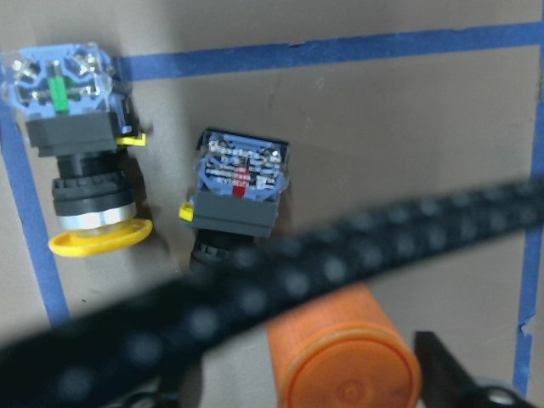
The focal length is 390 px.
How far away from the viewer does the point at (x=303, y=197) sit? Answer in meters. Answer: 0.186 m
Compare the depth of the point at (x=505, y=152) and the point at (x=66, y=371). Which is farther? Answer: the point at (x=505, y=152)
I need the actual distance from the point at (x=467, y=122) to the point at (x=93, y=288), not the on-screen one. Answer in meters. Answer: 0.192 m
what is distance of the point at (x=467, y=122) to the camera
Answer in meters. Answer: 0.186 m
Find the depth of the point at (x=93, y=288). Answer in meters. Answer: 0.186 m
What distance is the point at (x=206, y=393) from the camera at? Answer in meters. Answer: 0.207 m
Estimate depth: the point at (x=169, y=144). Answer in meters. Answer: 0.173 m
